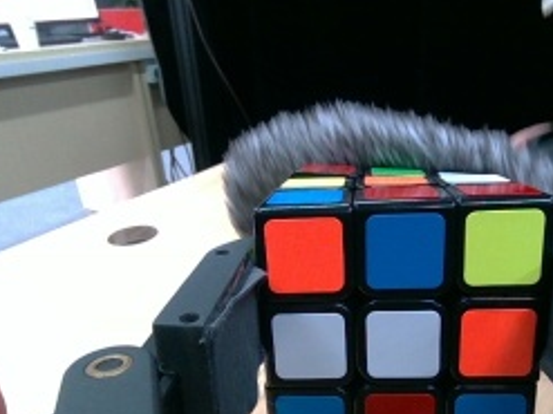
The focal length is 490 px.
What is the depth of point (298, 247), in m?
0.09
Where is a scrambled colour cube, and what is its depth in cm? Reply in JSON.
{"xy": [399, 318], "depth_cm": 9.8}
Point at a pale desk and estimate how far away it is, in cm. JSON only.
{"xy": [12, 121], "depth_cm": 144.7}
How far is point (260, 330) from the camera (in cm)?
9.9
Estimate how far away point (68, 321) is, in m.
0.36
